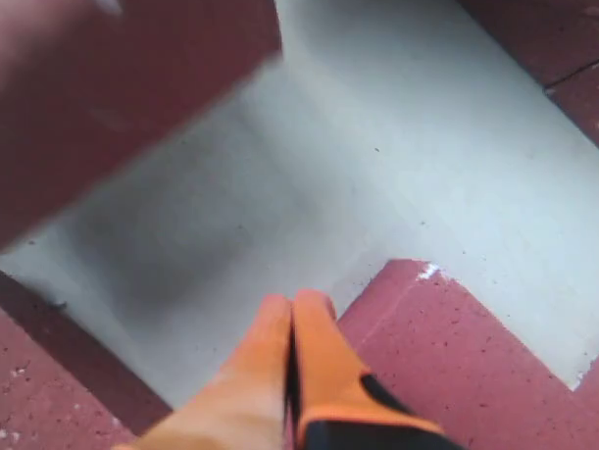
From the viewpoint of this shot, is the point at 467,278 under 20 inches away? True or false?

true

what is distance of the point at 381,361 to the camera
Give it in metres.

0.185 metres

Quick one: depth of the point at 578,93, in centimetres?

23.7 centimetres

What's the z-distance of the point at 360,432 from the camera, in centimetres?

6.6 centimetres

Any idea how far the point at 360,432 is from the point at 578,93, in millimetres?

233 millimetres

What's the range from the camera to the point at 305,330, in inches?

3.8 inches

